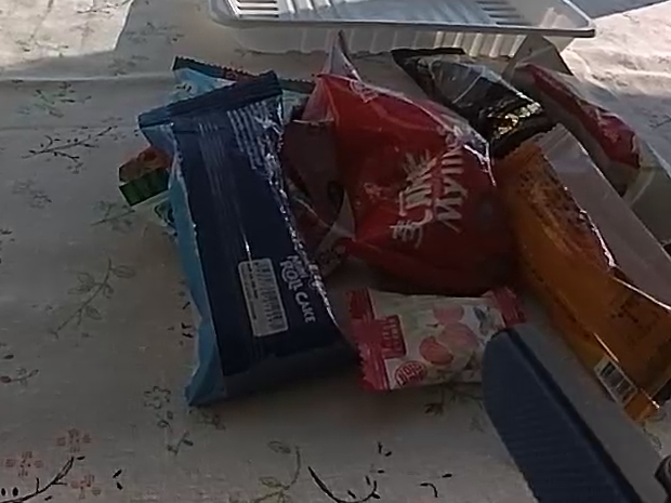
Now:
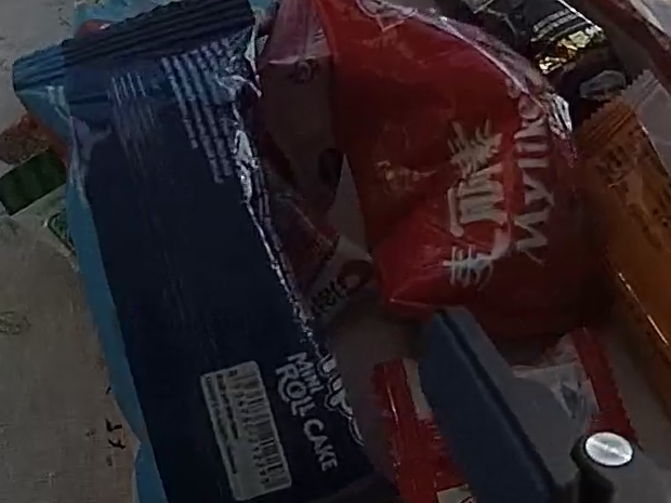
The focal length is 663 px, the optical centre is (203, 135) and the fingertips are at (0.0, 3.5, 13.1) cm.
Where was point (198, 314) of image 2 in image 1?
[240, 242]
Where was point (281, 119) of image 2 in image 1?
[302, 158]
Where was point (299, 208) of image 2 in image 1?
[308, 205]
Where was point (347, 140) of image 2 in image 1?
[345, 173]
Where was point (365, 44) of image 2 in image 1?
[354, 110]
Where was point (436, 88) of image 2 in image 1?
[396, 132]
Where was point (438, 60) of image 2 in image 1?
[400, 117]
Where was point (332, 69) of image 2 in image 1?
[334, 128]
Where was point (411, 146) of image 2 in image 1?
[382, 171]
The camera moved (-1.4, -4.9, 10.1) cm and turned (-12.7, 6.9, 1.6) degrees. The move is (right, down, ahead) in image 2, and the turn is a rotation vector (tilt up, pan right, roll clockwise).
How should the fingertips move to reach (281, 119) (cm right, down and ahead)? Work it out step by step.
In image 1: (302, 158)
Lens distortion: small
Without the rotation = (302, 158) rotated by (12.7, -6.9, -1.6) degrees = (221, 8)
Disparity in y = 8 - 119 = -111 px
Pixels from centre = 8 - 135 = -127 px
Depth = (focal length · move down - pixels from centre · move ahead) / disparity = (663 · (-4.9) - (-127) · 10.1) / (-111) = (-3248.7 - (-1282.7)) / (-111) = -1966 / (-111) = 17.7 cm
Right of the camera = (x - centre x) · depth / focal length = (281 - 203) · 17.7 / 663 = 2.1 cm
Down from the camera = (y - centre y) · depth / focal length = (119 - 135) · 17.7 / 663 = -0.4 cm
Offset = (right, down, depth) - fingertips = (2.1, -0.4, 17.7) - (0.0, 3.5, 13.1) = (2.1, -3.9, 4.6) cm
Between the fingers? no
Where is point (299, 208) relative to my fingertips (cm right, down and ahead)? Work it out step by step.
In image 1: (308, 205)
Lens distortion: small
Without the rotation = (308, 205) rotated by (12.7, -6.9, -1.6) degrees = (227, 55)
Disparity in y = 55 - 208 = -153 px
Pixels from centre = 55 - 135 = -80 px
Depth = (focal length · move down - pixels from centre · move ahead) / disparity = (663 · (-4.9) - (-80) · 10.1) / (-153) = (-3248.7 - (-808)) / (-153) = -2440.7 / (-153) = 16.0 cm
Right of the camera = (x - centre x) · depth / focal length = (299 - 203) · 16.0 / 663 = 2.3 cm
Down from the camera = (y - centre y) · depth / focal length = (208 - 135) · 16.0 / 663 = 1.8 cm
Offset = (right, down, depth) - fingertips = (2.3, 1.8, 16.0) - (0.0, 3.5, 13.1) = (2.3, -1.7, 2.9) cm
Between the fingers? no
